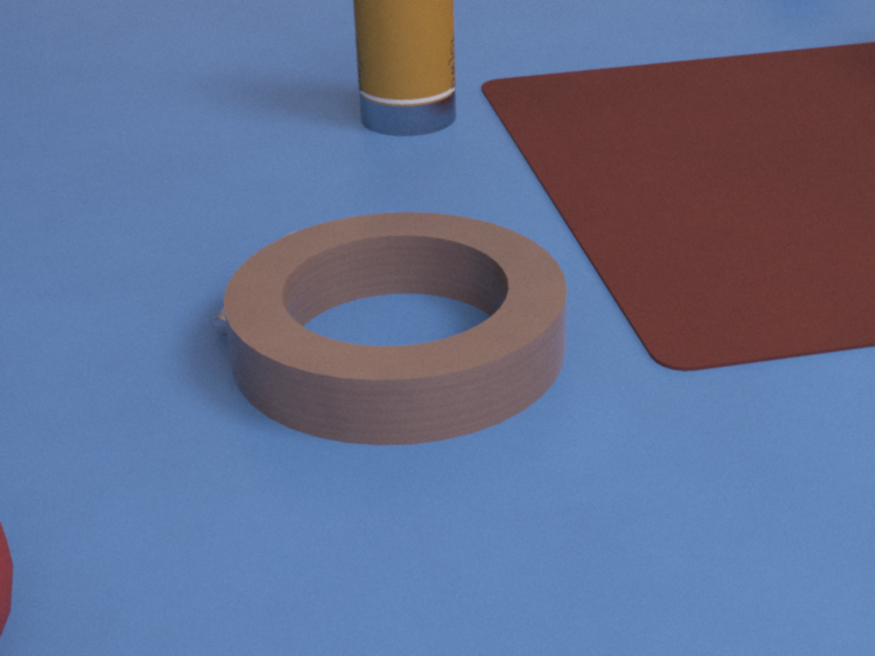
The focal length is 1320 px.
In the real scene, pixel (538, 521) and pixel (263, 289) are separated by 5.2 inches, point to point.
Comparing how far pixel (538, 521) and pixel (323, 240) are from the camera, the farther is pixel (323, 240).
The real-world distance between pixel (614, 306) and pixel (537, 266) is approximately 1.6 inches.
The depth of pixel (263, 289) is 17.5 inches.
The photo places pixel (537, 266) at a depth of 17.8 inches.
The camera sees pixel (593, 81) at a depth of 26.3 inches.
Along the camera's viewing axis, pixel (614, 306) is 18.7 inches out.
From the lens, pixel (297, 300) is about 18.2 inches away.
